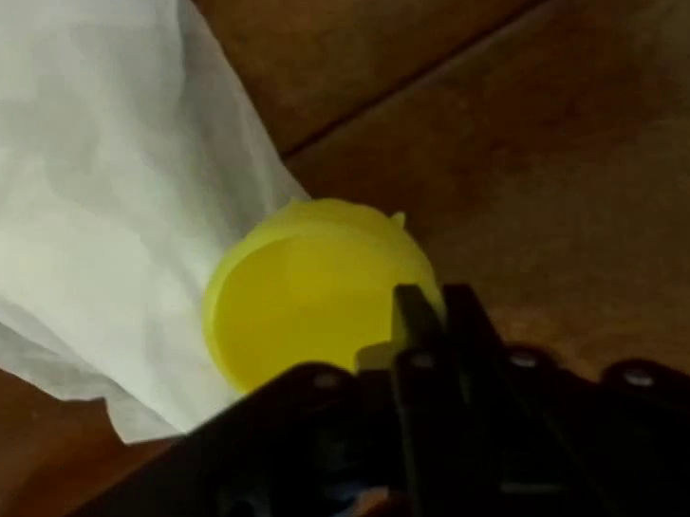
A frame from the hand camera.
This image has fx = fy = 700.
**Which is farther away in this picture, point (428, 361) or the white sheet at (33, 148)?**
The white sheet at (33, 148).

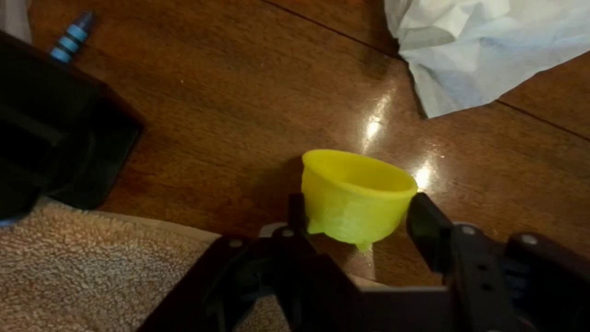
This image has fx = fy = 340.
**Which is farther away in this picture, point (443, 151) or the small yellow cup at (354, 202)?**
Point (443, 151).

